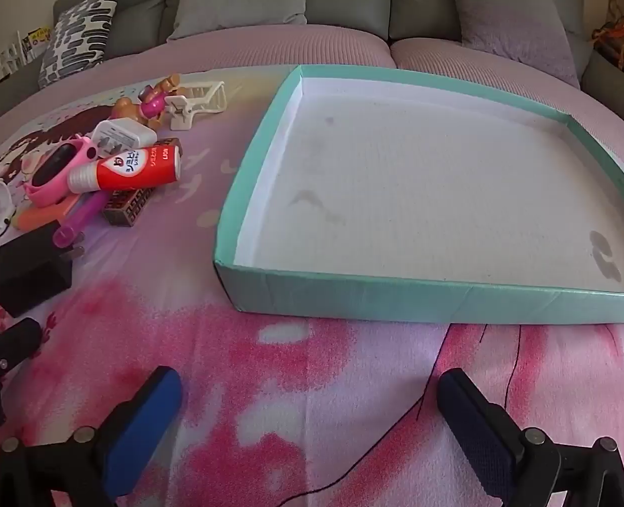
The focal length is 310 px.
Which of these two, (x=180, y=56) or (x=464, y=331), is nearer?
(x=464, y=331)

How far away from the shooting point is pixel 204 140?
22.1 centimetres

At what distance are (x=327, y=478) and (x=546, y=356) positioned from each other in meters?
0.106

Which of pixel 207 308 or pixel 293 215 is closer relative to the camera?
pixel 207 308

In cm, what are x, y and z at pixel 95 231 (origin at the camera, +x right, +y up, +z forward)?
(-13.7, 1.7, 16.1)

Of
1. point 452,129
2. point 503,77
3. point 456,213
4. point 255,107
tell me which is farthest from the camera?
point 503,77

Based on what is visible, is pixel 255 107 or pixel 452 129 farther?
pixel 255 107

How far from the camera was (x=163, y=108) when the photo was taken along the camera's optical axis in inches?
8.77

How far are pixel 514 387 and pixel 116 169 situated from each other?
22.7 cm

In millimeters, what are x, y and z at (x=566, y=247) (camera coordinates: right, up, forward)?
(151, 8, 137)

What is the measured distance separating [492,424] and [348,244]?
0.319ft

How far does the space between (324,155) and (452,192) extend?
3.20 inches

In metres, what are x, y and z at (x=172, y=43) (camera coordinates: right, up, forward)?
(-0.370, 0.579, 0.631)

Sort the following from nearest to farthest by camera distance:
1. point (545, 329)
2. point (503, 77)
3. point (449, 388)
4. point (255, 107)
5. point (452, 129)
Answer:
1. point (449, 388)
2. point (545, 329)
3. point (452, 129)
4. point (255, 107)
5. point (503, 77)

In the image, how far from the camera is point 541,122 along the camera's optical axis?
0.768ft

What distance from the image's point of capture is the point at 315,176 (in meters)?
0.174

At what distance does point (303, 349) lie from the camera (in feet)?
0.364

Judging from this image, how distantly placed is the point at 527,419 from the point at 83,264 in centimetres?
23.2

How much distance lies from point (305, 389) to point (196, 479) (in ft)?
0.168

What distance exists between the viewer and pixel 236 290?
107mm

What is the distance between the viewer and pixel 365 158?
186 millimetres

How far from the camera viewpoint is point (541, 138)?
228 mm

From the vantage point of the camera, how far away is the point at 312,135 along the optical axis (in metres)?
0.208
